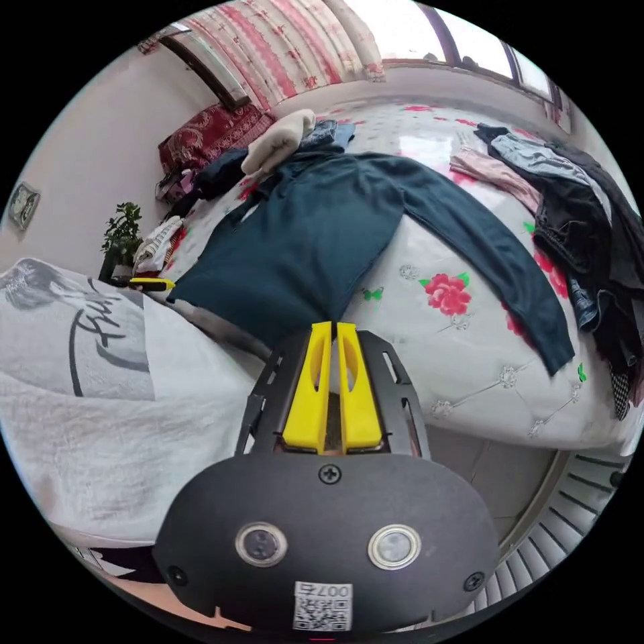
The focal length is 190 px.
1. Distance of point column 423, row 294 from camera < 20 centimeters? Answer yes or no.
no
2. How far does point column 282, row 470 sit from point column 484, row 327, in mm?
377 millimeters
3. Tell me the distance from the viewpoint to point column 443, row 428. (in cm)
26.6 centimeters
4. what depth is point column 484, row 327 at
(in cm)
26.5 centimeters
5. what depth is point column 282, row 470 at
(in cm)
4.5 centimeters
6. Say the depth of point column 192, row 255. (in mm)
737 millimeters
